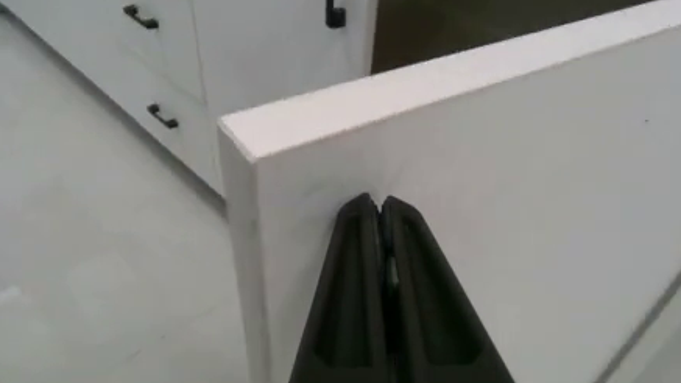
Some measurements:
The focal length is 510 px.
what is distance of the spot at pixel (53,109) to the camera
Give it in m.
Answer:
1.48 metres
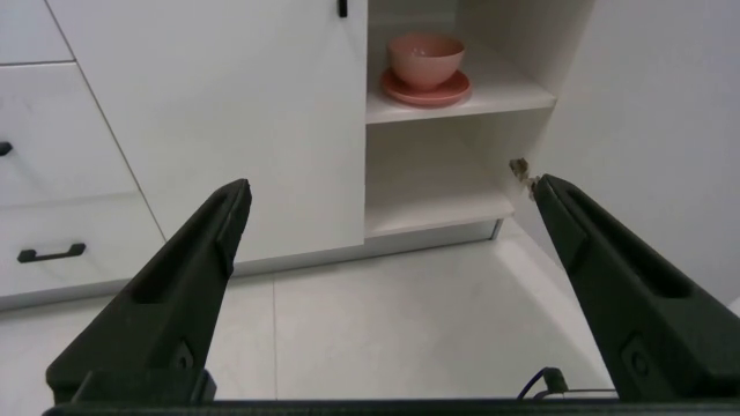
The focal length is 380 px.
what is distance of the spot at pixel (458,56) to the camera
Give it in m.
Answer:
0.67 metres
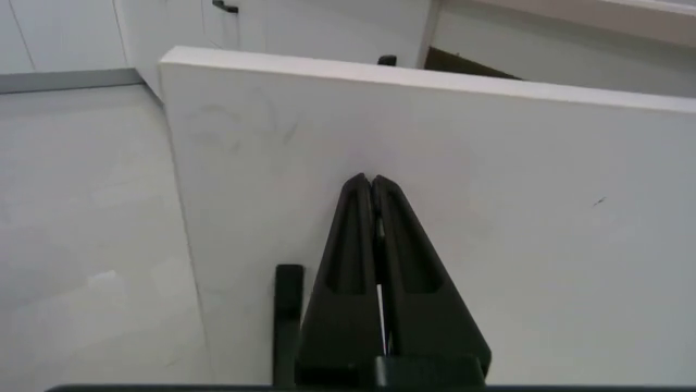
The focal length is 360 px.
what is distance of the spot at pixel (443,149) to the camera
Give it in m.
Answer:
0.12 metres
